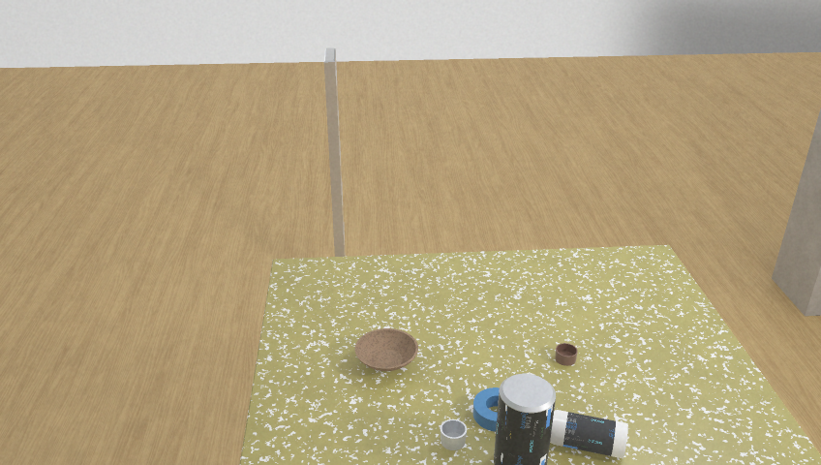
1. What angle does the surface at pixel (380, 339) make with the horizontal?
about 45°
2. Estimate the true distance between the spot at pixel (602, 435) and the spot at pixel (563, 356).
about 0.180 m
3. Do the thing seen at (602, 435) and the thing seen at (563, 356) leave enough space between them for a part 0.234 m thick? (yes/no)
no
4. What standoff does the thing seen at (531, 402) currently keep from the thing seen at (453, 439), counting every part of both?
about 0.040 m
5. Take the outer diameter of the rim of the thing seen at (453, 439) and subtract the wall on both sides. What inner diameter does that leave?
about 0.030 m
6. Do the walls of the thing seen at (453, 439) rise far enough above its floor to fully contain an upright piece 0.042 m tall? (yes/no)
no
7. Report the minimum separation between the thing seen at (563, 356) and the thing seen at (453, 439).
about 0.208 m
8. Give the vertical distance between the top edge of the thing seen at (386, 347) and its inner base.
about 0.021 m
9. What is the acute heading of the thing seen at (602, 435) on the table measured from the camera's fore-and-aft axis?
about 74°
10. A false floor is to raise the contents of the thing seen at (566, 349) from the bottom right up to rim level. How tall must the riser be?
about 0.013 m
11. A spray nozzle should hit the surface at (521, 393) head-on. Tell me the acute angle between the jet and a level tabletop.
about 90°
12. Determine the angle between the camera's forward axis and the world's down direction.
about 60°
